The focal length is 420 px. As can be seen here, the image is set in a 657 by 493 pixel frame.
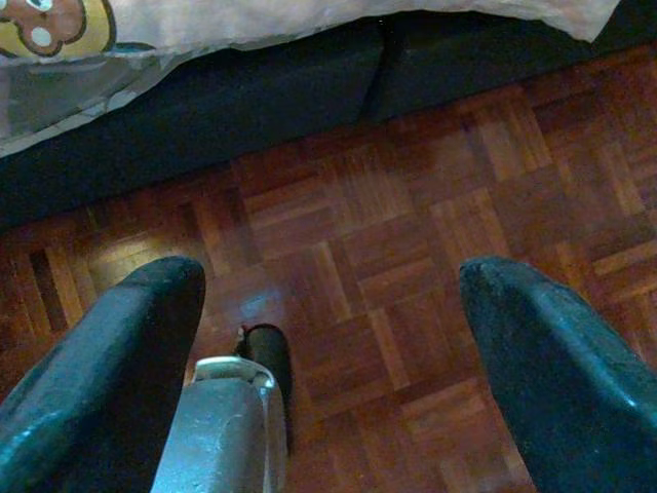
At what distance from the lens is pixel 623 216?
71.3 centimetres

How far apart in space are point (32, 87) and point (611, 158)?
839mm

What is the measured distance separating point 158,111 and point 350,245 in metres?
0.37

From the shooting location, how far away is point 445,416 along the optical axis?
0.66 m

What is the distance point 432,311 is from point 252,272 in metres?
0.30

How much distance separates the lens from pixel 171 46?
29.7cm

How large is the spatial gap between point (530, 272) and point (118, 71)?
368mm

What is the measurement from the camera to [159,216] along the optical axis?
2.152 feet

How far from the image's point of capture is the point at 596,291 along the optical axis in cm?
70.0

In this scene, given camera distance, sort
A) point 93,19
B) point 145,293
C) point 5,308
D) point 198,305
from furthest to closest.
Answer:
1. point 5,308
2. point 93,19
3. point 198,305
4. point 145,293

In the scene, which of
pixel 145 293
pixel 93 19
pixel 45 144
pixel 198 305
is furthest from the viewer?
pixel 45 144

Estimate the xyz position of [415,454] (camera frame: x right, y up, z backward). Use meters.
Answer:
(0.145, -0.344, -0.656)

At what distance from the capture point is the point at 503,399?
0.268 feet

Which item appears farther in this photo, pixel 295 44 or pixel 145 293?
pixel 295 44

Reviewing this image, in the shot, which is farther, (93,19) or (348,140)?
(348,140)

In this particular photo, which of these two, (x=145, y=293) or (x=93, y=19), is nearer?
(x=145, y=293)

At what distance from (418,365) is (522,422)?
2.053 ft

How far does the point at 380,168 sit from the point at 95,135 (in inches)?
16.79

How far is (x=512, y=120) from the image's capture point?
27.98 inches

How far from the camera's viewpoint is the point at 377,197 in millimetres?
687

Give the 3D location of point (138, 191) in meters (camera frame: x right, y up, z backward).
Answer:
(-0.301, 0.081, -0.655)

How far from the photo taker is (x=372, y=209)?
0.69m

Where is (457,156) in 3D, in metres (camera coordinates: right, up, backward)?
(0.227, 0.146, -0.700)
